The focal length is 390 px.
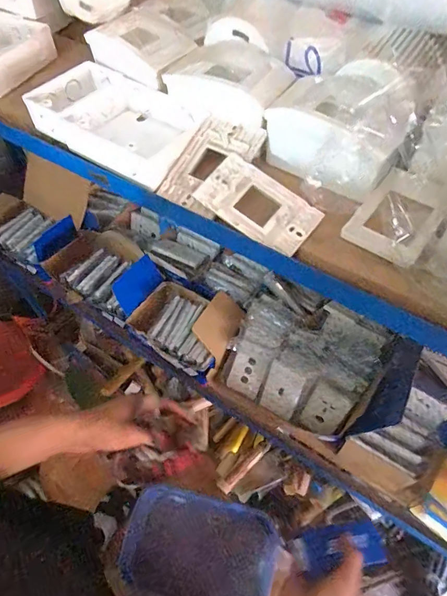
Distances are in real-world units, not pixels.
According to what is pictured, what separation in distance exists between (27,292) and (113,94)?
882 millimetres

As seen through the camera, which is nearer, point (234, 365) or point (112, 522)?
point (234, 365)

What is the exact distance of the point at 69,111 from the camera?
1.448 ft

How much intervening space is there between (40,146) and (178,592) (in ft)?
4.341

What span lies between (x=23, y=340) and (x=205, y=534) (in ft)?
3.024

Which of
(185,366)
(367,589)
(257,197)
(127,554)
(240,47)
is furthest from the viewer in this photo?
(127,554)

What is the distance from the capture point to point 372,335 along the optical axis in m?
0.769

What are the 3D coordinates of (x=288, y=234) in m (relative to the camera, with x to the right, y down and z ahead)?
(0.061, -0.059, 0.373)

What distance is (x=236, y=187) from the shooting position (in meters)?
0.392

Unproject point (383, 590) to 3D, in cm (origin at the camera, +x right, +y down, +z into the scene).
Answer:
(43.1, 79.0, 104.8)

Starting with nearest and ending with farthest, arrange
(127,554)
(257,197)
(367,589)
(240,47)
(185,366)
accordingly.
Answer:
1. (257,197)
2. (240,47)
3. (185,366)
4. (367,589)
5. (127,554)

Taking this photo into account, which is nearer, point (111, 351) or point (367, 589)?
point (367, 589)

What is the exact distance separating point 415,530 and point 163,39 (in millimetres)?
881

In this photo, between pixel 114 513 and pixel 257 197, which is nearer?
pixel 257 197

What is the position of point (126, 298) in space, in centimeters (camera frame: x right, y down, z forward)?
(-23.0, 0.2, 91.6)

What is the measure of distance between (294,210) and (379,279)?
10.3 cm

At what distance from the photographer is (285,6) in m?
0.421

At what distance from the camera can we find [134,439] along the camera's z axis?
0.496m

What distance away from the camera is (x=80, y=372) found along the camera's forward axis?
1400 millimetres

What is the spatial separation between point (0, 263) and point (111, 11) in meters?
0.786

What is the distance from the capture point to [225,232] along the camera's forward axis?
379mm

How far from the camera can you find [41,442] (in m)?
0.452

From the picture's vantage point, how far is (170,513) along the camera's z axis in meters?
1.297
